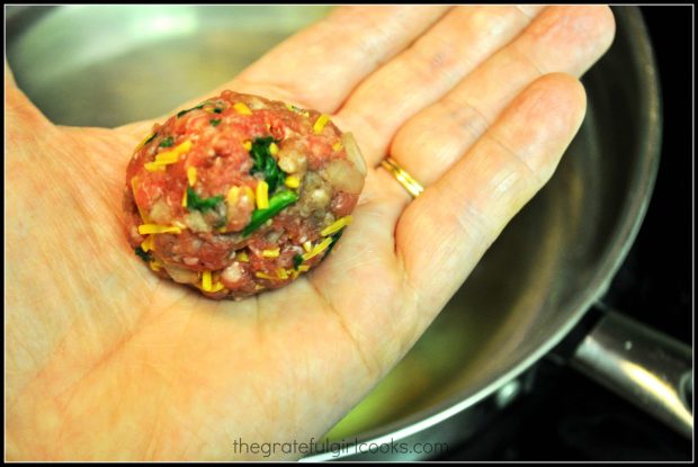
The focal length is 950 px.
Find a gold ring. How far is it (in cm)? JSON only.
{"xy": [403, 177], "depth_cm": 23.2}
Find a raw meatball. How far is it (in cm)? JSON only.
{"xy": [241, 195], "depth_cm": 18.8}
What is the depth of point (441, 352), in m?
0.237
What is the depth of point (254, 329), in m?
0.202
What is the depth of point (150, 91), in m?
0.292
